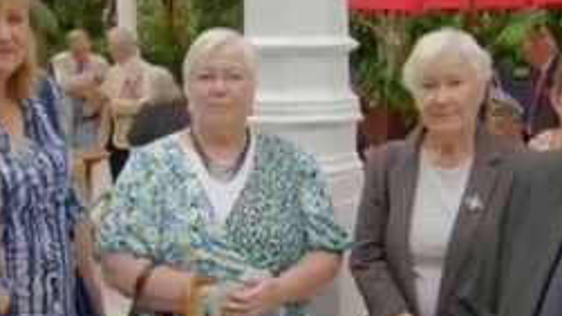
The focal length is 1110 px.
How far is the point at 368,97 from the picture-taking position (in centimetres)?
1220

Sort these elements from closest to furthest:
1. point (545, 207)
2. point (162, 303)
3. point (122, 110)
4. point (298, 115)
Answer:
1. point (545, 207)
2. point (162, 303)
3. point (298, 115)
4. point (122, 110)

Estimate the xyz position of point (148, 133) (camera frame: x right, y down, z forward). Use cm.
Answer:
(-81, -15, 681)

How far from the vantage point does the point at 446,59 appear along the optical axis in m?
3.60

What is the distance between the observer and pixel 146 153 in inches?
133

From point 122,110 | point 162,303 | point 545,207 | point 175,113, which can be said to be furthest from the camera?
point 122,110

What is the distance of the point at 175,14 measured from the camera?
1904 cm

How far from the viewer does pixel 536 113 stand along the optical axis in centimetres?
853

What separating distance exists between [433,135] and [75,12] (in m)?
18.6

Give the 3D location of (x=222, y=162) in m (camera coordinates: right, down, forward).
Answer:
(-0.18, 0.01, 3.37)

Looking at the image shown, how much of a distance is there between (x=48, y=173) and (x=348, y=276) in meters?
1.41

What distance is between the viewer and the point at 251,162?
132 inches

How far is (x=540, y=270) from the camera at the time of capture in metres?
1.86

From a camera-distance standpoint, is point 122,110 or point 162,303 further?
point 122,110

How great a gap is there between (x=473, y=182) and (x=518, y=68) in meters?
8.81

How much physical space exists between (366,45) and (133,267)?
10.9m

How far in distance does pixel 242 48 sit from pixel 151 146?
412 mm

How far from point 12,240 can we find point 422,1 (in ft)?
21.5

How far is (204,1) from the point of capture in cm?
1935

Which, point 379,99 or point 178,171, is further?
point 379,99

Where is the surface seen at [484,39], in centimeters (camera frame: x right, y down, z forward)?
(233, -135, 1283)

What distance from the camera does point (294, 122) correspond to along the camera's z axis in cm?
416

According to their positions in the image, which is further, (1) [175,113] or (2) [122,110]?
(2) [122,110]
